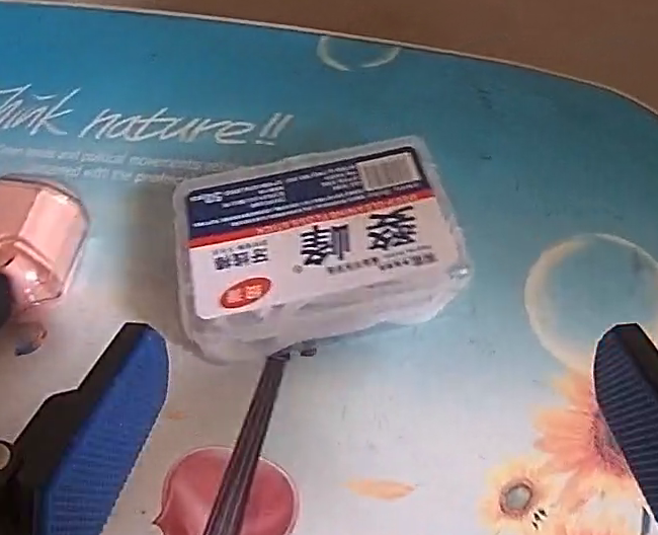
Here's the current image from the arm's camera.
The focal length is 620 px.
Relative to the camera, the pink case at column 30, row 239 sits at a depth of 174 mm.
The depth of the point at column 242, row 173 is 182 mm.
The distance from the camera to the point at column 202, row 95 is 237 mm.
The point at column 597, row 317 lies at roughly 174 mm from the camera.
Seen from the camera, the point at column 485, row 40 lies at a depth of 705 mm.
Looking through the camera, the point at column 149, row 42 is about 261 mm away.
